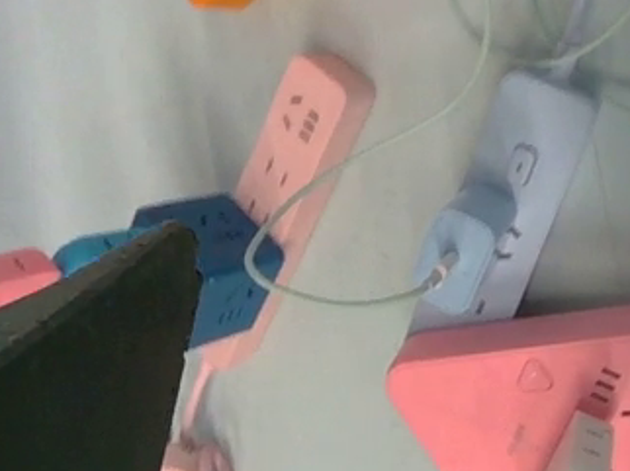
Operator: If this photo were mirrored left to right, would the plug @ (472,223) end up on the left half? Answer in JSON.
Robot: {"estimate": "yes"}
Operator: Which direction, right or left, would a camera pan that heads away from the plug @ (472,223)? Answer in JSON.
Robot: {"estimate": "left"}
